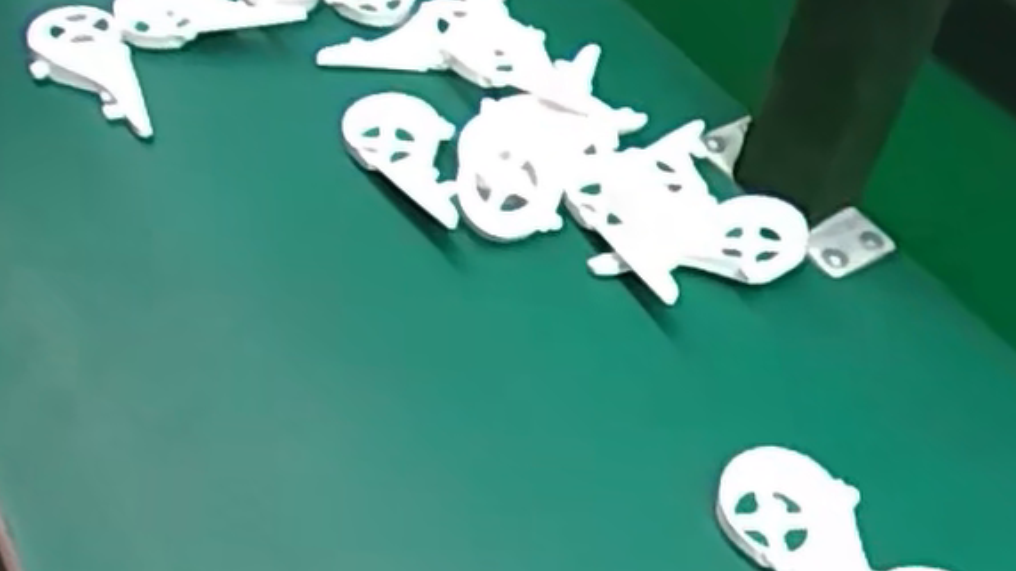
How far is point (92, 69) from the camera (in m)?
0.562
